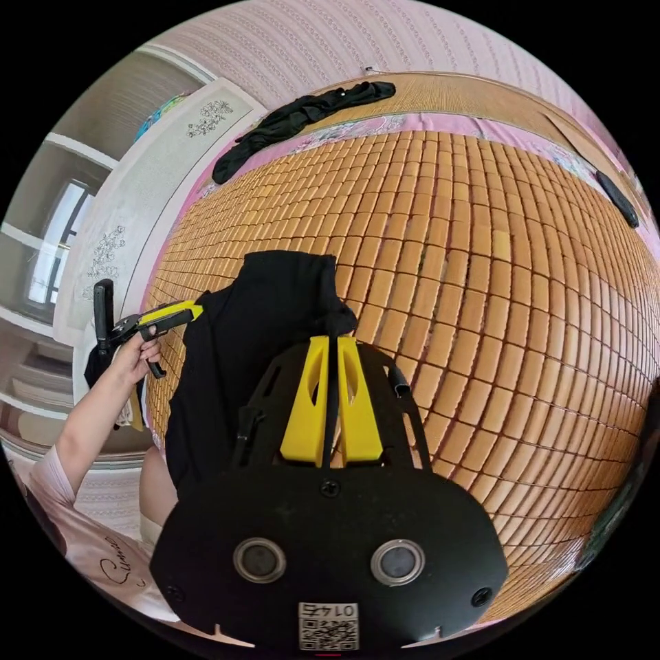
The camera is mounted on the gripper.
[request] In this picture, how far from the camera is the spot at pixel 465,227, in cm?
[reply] 15.0 cm
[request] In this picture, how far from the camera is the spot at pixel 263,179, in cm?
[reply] 34.8 cm
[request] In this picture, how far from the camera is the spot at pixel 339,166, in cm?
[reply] 25.2 cm
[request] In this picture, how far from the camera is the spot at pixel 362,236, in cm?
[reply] 20.3 cm
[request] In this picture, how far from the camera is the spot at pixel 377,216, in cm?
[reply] 19.8 cm
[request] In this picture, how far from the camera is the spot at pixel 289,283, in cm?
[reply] 22.1 cm
